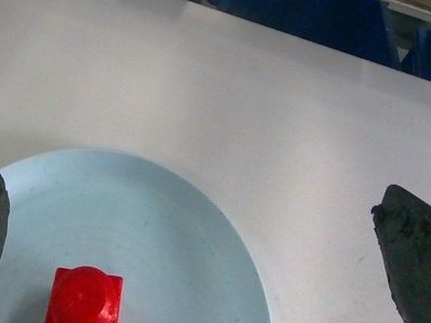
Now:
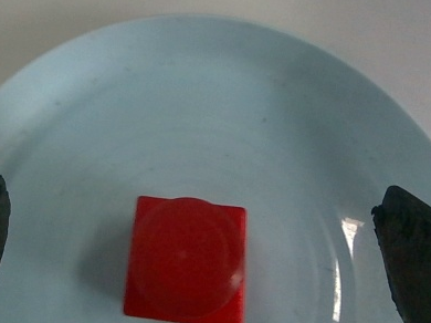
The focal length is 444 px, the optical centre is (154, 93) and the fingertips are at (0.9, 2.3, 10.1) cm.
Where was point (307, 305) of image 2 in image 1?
out of view
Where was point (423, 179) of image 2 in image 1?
[241, 269]
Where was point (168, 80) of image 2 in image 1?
[85, 191]
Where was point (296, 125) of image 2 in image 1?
[167, 228]
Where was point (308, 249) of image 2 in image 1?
[165, 312]
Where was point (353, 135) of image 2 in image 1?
[202, 236]
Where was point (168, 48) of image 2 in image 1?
[87, 169]
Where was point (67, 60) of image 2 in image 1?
[16, 173]
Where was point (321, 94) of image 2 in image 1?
[184, 208]
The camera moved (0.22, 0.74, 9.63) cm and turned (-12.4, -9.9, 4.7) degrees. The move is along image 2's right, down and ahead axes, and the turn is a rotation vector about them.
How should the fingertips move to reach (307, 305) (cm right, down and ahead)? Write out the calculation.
Match in image 1: out of view, so can't triangulate
Depth by eye ~ 15.1 cm
Right of the camera = (x - centre x) * depth / focal length = (307 - 154) * 15.1 / 444 = 5.2 cm
Down from the camera = (y - centre y) * depth / focal length = (305 - 93) * 15.1 / 444 = 7.2 cm
From the fingertips = (right, down, depth) - fingertips = (5.2, 7.2, 15.1) - (0.9, 2.3, 10.1) = (4.3, 4.9, 5.0) cm
Would closing now pinch that exact spot? no
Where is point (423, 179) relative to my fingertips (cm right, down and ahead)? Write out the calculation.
Match in image 1: (241, 269)
Lens distortion: small
Corrected for the turn = (241, 269) rotated by (12.4, 9.9, -4.7) degrees = (327, 160)
Shift in x = 327 - 423 = -96 px
Pixels from centre = 327 - 154 = 173 px
Depth = (focal length * move right - pixels from centre * move ahead) / shift = (444 * 0.22 - 173 * 9.63) / (-96) = (97.68 - 1665.99) / (-96) = -1568.31 / (-96) = 16.3 cm
Right of the camera = (x - centre x) * depth / focal length = (423 - 154) * 16.3 / 444 = 9.9 cm
Down from the camera = (y - centre y) * depth / focal length = (179 - 93) * 16.3 / 444 = 3.2 cm
From the fingertips = (right, down, depth) - fingertips = (9.9, 3.2, 16.3) - (0.9, 2.3, 10.1) = (9.0, 0.9, 6.2) cm
Would closing now pinch that exact spot? no
